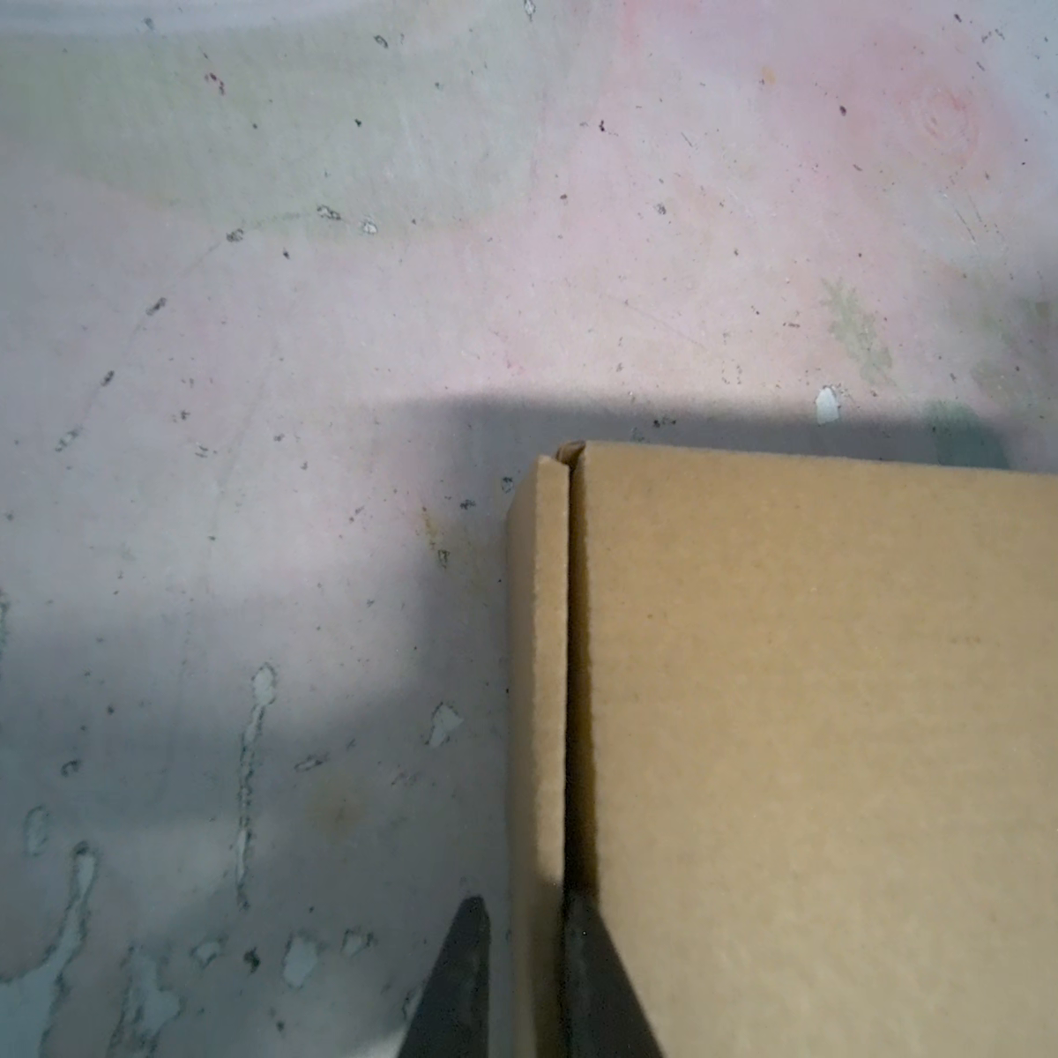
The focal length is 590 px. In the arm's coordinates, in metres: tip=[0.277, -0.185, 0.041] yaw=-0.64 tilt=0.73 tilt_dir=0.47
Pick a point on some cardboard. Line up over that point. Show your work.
Cardboard: at (922, 721)
Where the gripper would land: (514, 922)
Offset right in the picture ≈ 0.079 m
Offset up in the picture ≈ 0.028 m
Picture right, in the arm's axes = (cos(yaw), sin(yaw)) = (cos(-0.64), sin(-0.64)) = (0.802, -0.597)
Picture up, in the arm's axes = (-sin(yaw), cos(yaw)) = (0.597, 0.802)
Move = offset right · picture right + offset up · picture up = 0.079 · (0.802, -0.597) + 0.028 · (0.597, 0.802) = (0.080, -0.025) m
New position = tip + move = (0.277, -0.185) + (0.080, -0.025) = (0.357, -0.210) m
Length of the move = √(0.080² + (-0.025)²) = 0.084 m
Lined up to begin with (within 0.02 m)? 0.084 ≥ 0.02, so no
